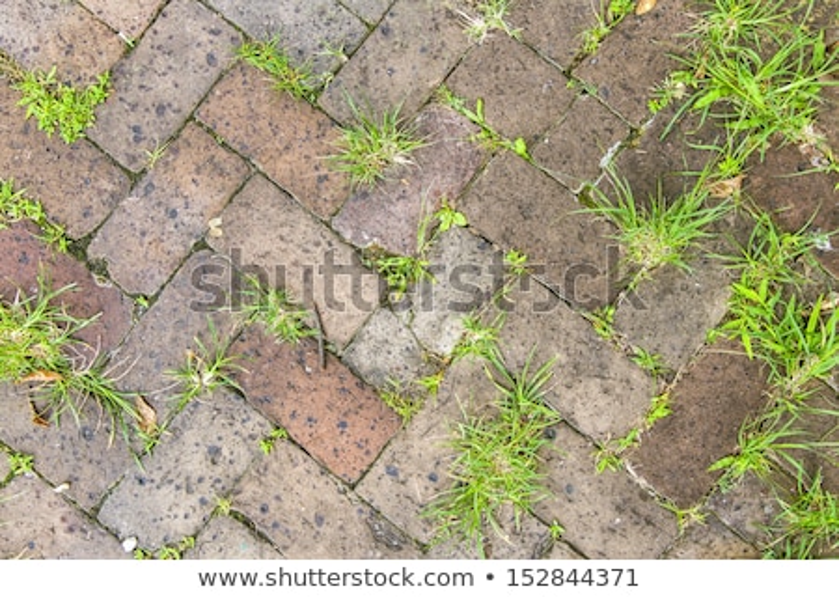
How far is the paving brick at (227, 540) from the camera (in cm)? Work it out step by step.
Edge pixels: (185, 555), (282, 555)
Actual size ≈ 32.9 cm
Size in pixels = 282 - 185 = 97 px
Focal length ≈ 710 px
Depth = focal length × actual size / size in pixels = 710 × 32.9 / 97 = 240.8 cm
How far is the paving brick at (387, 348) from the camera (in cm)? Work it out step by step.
Edge pixels: (370, 317), (427, 374)
Actual size ≈ 27.4 cm
Size in pixels = √((427 - 370)² + (374 - 317)²) = 81 px
Depth = focal length × actual size / size in pixels = 710 × 27.4 / 81 = 240.2 cm
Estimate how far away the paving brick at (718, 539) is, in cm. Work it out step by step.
Edge pixels: (668, 552), (758, 552)
Actual size ≈ 30.3 cm
Size in pixels = 758 - 668 = 90 px
Depth = focal length × actual size / size in pixels = 710 × 30.3 / 90 = 239.0 cm
